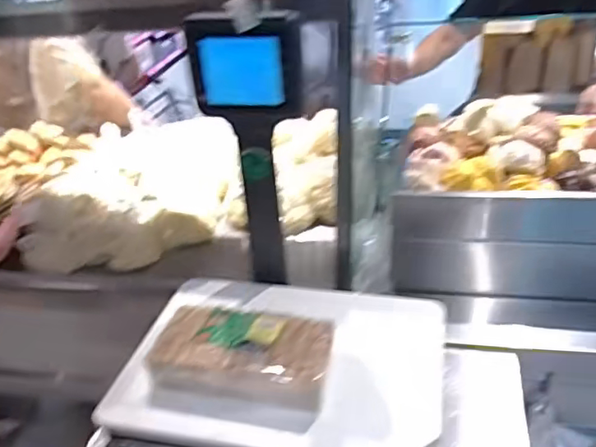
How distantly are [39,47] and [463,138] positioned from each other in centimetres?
165.9

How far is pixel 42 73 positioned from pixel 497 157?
1.834 metres

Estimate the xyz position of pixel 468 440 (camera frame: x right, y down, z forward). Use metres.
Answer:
(0.232, 0.297, 0.727)

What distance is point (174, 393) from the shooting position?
0.636 metres

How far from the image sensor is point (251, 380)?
0.615m

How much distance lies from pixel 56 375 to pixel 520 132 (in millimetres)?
1433

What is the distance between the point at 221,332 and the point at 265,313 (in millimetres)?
66

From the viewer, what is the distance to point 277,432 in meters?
0.592

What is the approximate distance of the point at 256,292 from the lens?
0.835m

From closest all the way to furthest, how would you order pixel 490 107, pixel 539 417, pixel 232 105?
pixel 232 105
pixel 539 417
pixel 490 107

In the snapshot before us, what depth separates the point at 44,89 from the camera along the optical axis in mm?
2210

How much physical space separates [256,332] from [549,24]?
50.00 inches

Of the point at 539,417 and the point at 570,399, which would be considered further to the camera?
the point at 570,399

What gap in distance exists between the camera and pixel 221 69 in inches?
27.61

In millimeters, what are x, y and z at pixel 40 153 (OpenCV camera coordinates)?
(-753, -202, 1640)

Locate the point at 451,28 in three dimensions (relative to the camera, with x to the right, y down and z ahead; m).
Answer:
(0.465, -0.584, 1.713)

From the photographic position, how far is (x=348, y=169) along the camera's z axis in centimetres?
96.4

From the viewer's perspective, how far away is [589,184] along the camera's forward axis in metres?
1.038

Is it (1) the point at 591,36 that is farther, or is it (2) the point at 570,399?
(2) the point at 570,399

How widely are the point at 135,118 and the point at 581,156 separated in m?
1.184

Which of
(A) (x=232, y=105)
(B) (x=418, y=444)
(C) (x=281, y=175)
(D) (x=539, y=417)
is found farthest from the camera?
(C) (x=281, y=175)

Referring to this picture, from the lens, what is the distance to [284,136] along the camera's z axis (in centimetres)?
142.2

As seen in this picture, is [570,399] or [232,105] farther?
[570,399]
